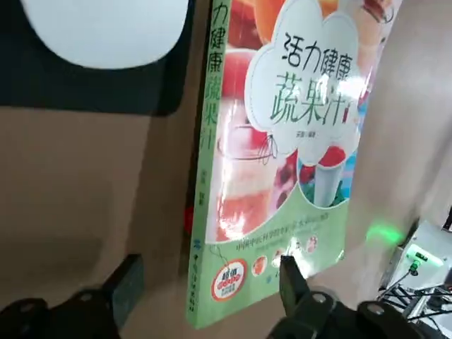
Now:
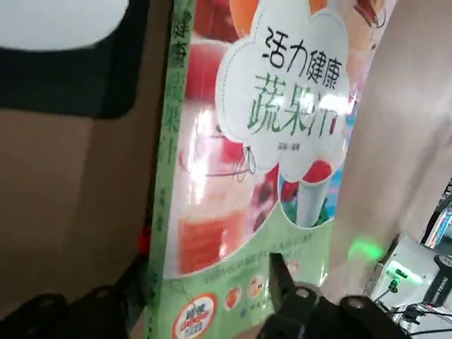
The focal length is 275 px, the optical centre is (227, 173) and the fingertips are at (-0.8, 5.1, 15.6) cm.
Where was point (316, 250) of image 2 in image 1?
[332, 228]
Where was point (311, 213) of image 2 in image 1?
[328, 194]
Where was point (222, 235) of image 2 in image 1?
[250, 210]
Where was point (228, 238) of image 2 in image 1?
[255, 213]
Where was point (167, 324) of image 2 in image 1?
[207, 282]
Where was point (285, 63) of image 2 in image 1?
[301, 62]
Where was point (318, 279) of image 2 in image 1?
[335, 256]
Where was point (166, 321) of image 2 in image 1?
[207, 280]
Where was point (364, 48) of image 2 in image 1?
[374, 42]
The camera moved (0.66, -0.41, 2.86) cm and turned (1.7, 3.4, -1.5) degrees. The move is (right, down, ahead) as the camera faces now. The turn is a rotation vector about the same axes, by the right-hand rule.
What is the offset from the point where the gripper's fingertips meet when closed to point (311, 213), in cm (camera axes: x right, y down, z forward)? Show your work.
Match in image 1: (328, 194)
Lens distortion: small
With the camera's turn undone = (328, 194) rotated by (-1.7, -3.4, 1.5) degrees = (309, 204)
Disparity in y = 204 - 213 = -9 px, too small to triangulate
Depth by eye: about 21.3 cm
Right of the camera = (x - centre x) * depth / focal length = (311 - 227) * 21.3 / 275 = 6.5 cm
Down from the camera = (y - centre y) * depth / focal length = (213 - 173) * 21.3 / 275 = 3.1 cm
Offset = (right, down, depth) - fingertips = (6.5, 3.1, 21.3) - (-0.8, 5.1, 15.6) = (7.3, -2.0, 5.7) cm
Between the fingers? no
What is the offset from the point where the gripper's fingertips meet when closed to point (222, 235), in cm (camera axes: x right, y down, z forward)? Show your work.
Match in image 1: (250, 210)
Lens distortion: small
With the camera's turn undone = (250, 210) rotated by (-1.7, -3.4, 1.5) degrees = (233, 219)
Disparity in y = 219 - 235 = -16 px
Pixels from centre = 219 - 173 = 46 px
Depth = (focal length * move down - pixels from centre * move ahead) / disparity = (275 * (-0.41) - 46 * 2.86) / (-16) = (-112.75 - 131.56) / (-16) = -244.31 / (-16) = 15.3 cm
Right of the camera = (x - centre x) * depth / focal length = (222 - 227) * 15.3 / 275 = -0.3 cm
Down from the camera = (y - centre y) * depth / focal length = (235 - 173) * 15.3 / 275 = 3.4 cm
Offset = (right, down, depth) - fingertips = (-0.3, 3.4, 15.3) - (-0.8, 5.1, 15.6) = (0.5, -1.7, -0.3) cm
Between the fingers? maybe
